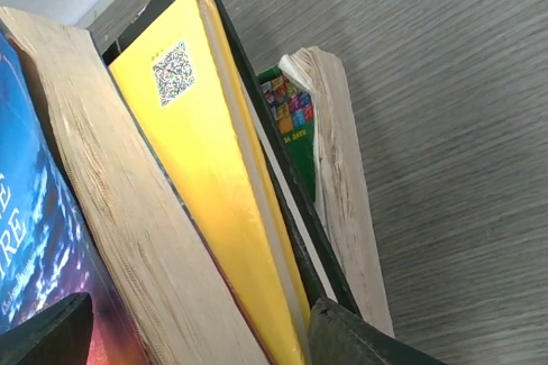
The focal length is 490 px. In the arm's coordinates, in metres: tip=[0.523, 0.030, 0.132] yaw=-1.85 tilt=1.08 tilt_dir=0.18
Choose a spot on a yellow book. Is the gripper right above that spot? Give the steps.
Yellow book: pixel (175, 72)
Going straight down, the gripper lands at: (197, 305)
Offset right in the image ≈ -0.019 m
Offset up in the image ≈ 0.081 m
Image right, in the arm's axes = (cos(yaw), sin(yaw)) = (cos(-1.85), sin(-1.85)) = (-0.276, -0.961)
Image up, in the arm's axes = (-sin(yaw), cos(yaw)) = (0.961, -0.276)
Move = offset right * image right + offset up * image up = -0.019 * (-0.276, -0.961) + 0.081 * (0.961, -0.276) = (0.083, -0.004) m
Goal = tip + move = (0.523, 0.030) + (0.083, -0.004) = (0.606, 0.026) m
Distance to move = sqrt(0.083^2 + (-0.004)^2) = 0.083 m
Lined up (within 0.02 m)? 0.083 >= 0.02, so no
